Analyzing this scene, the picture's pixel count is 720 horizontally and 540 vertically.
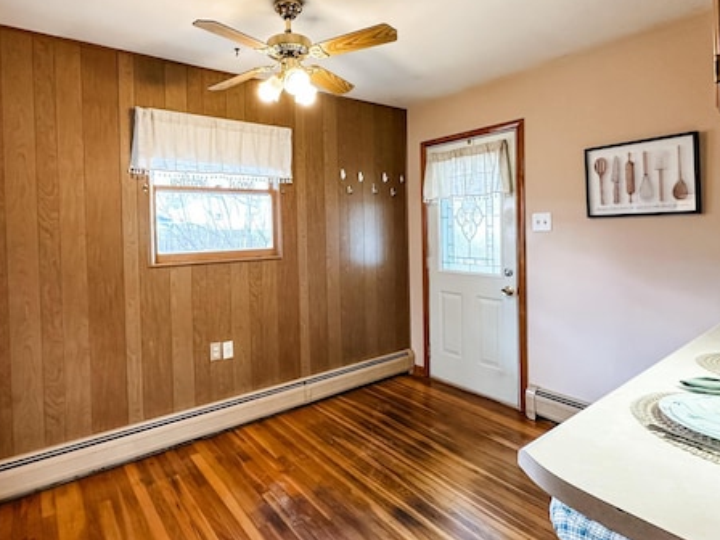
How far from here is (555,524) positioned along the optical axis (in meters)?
1.21

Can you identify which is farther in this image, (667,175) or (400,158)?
(400,158)

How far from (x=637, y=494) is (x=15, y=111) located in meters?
2.78

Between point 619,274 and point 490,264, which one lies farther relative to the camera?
point 490,264

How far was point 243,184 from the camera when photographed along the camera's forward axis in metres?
2.88

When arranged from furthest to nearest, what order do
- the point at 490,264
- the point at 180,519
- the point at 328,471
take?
the point at 490,264
the point at 328,471
the point at 180,519

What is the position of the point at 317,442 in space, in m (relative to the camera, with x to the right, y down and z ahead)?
(-0.28, 1.05, 2.73)

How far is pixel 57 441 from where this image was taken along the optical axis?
224 cm

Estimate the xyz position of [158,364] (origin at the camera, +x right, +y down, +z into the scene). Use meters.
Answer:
(-1.25, 0.57, 2.57)

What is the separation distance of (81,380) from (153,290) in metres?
0.61

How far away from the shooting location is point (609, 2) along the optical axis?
2086 millimetres

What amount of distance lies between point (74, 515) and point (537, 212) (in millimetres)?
3154

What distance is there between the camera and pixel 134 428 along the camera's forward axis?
2487 mm

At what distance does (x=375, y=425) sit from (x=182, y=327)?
142 cm

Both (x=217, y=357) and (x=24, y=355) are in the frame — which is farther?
(x=217, y=357)

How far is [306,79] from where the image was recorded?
5.85 ft

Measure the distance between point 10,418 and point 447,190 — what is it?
320 cm

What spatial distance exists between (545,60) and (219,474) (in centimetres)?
318

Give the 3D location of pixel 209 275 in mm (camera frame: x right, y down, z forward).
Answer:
(-1006, 27, 2757)

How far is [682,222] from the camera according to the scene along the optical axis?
2.48 meters

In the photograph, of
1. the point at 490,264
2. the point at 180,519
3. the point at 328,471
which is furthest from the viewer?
the point at 490,264

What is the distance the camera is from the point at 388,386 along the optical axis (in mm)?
3682

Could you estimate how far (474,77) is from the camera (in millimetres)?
3037
